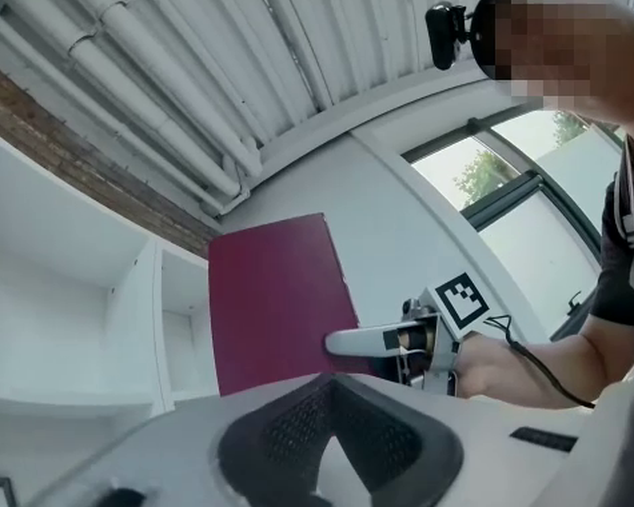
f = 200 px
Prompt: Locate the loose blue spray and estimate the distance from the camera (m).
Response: no loose blue spray in view

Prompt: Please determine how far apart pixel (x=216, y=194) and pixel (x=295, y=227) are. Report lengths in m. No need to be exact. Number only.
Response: 0.98

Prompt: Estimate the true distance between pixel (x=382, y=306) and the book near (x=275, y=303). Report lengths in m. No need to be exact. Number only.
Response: 0.61

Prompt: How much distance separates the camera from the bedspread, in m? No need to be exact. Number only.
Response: not in the image

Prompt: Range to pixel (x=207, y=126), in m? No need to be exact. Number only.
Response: 0.72

